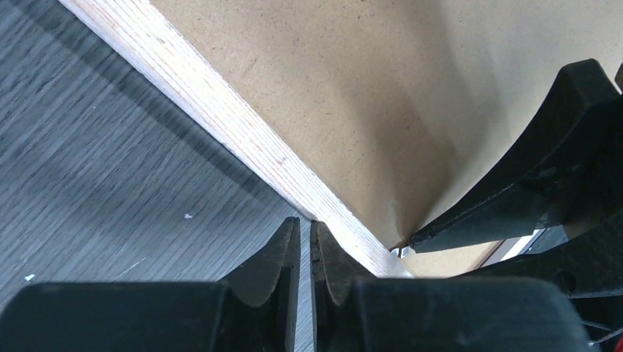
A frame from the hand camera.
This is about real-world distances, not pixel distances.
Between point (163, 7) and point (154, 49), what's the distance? 1.3cm
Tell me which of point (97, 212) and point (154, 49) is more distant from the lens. point (97, 212)
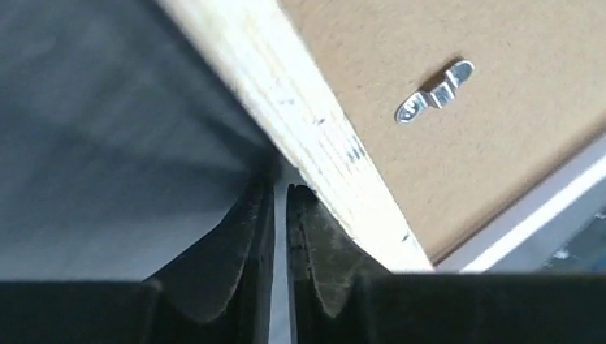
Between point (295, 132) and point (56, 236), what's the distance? 6.0cm
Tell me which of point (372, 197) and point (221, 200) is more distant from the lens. point (372, 197)
